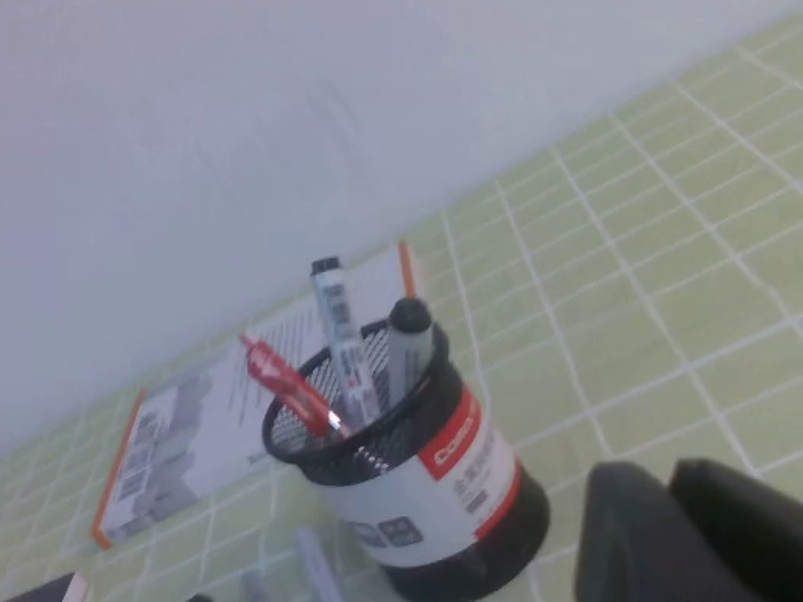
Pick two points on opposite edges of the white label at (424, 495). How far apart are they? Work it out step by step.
Physical span ≈ 7.3 cm
Opposite edges: (360, 539), (505, 442)
Span in the image = √((505 - 360)² + (539 - 442)²) = 174 px
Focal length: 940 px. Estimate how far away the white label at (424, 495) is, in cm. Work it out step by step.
Depth = focal length × physical span / span in the image = 940 × 7.3 / 174 = 39.4 cm
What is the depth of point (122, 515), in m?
0.631
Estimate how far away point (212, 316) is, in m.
0.849
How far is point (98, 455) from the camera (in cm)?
78.7
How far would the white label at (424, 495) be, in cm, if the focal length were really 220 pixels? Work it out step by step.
Depth = focal length × physical span / span in the image = 220 × 7.3 / 174 = 9.2 cm
